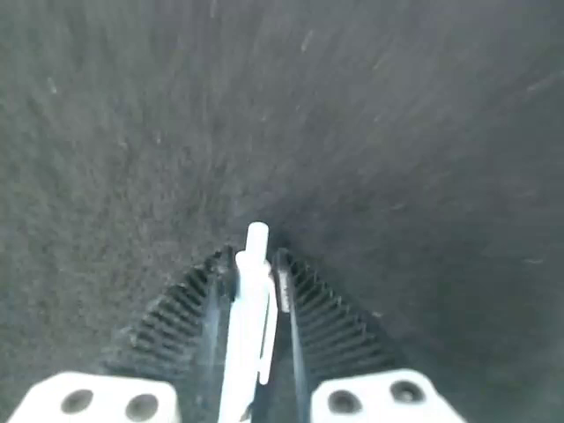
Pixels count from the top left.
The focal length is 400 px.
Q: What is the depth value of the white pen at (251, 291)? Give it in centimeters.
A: 12.6
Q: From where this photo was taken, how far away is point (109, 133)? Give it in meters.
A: 0.121
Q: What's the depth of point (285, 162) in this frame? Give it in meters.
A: 0.125
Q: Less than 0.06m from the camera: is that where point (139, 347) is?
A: No
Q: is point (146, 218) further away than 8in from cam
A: No
